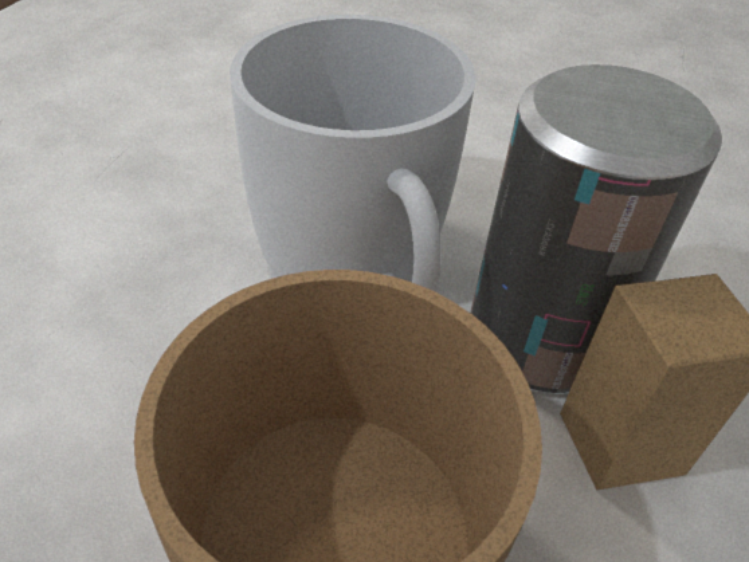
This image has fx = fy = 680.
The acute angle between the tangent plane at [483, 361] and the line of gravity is 0°.
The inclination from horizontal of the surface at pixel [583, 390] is 90°.
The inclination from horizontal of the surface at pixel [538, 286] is 90°.
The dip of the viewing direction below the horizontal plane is 46°.
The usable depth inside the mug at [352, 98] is 102 millimetres.
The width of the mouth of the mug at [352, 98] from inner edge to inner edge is 91 millimetres.
